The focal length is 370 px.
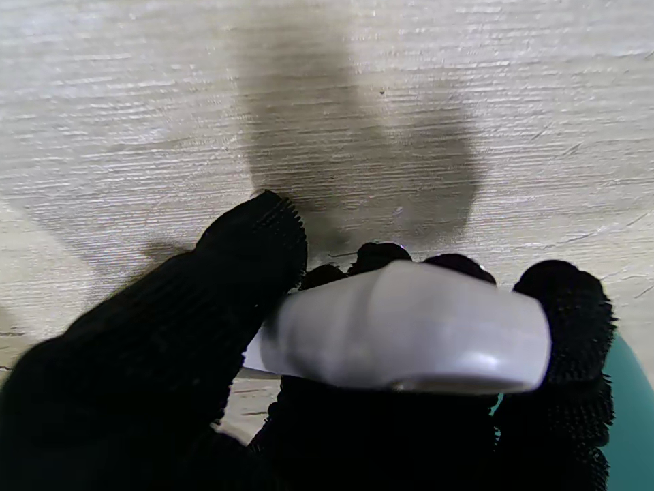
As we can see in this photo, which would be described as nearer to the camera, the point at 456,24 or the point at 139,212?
the point at 456,24

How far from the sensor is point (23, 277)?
0.127m

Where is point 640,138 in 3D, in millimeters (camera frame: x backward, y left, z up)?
(-86, -78, 27)

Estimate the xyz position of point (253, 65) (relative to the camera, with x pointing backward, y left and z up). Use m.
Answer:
(-0.071, 0.013, 0.033)

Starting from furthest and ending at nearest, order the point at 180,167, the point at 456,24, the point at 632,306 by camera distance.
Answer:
the point at 632,306
the point at 180,167
the point at 456,24

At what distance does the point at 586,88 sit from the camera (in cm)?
7.5

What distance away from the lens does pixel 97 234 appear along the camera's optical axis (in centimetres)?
11.0

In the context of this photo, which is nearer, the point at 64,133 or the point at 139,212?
the point at 64,133

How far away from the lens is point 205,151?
87 millimetres

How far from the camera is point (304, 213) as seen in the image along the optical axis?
0.347ft

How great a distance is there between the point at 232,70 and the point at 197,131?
17 millimetres

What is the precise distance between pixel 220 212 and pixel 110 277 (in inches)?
2.08

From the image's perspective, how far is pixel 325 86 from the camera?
75 millimetres

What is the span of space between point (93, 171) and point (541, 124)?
0.104m

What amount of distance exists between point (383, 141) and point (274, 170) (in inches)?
1.07

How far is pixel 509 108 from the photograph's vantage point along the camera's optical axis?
0.260 feet

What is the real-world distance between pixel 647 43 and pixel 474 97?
1.31 inches

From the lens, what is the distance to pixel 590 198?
104 mm

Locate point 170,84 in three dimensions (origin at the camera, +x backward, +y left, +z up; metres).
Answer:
(-0.074, 0.029, 0.030)

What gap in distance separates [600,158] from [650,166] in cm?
1.7

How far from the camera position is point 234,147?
0.086m

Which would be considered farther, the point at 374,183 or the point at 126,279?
the point at 126,279

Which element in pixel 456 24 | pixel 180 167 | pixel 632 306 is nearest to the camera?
pixel 456 24
